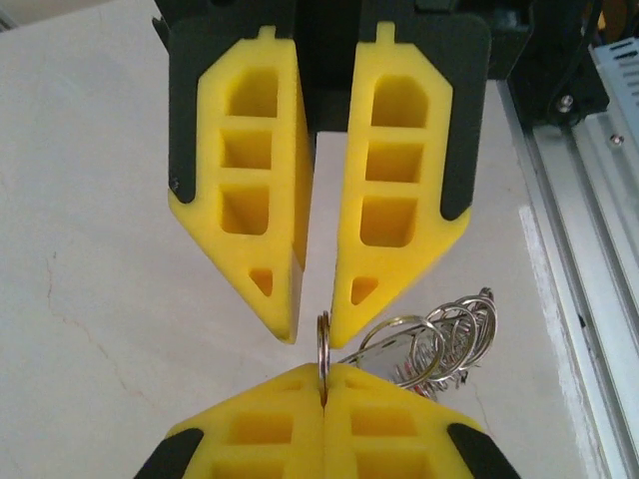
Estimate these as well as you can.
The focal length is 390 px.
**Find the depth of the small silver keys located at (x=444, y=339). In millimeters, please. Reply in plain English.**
Measured from the camera, the small silver keys located at (x=444, y=339) is 279 millimeters away.

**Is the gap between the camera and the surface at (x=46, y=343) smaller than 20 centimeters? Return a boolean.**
False

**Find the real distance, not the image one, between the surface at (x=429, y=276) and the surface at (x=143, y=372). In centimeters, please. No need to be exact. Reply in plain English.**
As the crow flies, the surface at (x=429, y=276) to the surface at (x=143, y=372) is 26 centimeters.

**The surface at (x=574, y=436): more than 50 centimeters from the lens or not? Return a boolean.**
False

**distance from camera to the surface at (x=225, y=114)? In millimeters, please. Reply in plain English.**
In camera coordinates, the surface at (x=225, y=114) has a depth of 82 millimeters.

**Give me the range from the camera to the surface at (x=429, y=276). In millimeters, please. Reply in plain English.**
The surface at (x=429, y=276) sits 319 millimeters from the camera.

